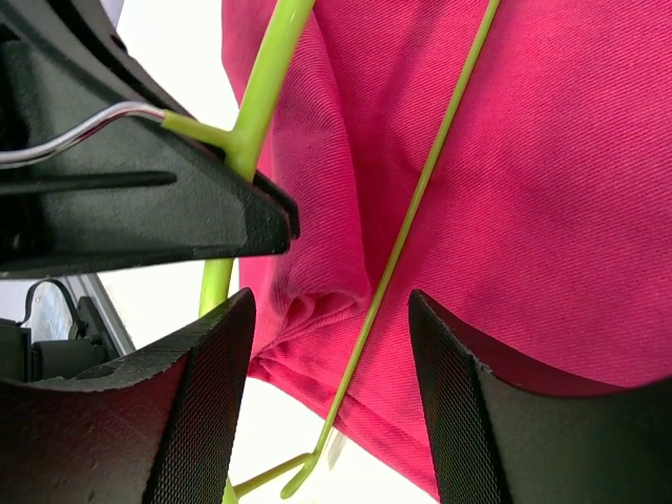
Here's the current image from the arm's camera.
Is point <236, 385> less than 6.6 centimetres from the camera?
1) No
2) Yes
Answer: 1)
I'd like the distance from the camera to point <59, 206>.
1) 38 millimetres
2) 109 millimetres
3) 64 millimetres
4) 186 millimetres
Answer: 2)
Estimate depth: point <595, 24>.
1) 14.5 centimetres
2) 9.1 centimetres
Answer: 1)
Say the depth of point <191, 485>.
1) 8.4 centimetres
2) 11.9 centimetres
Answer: 1)
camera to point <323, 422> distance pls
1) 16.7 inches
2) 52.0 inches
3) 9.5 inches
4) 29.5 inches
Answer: 3)
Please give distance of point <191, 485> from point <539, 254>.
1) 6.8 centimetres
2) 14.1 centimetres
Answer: 2)
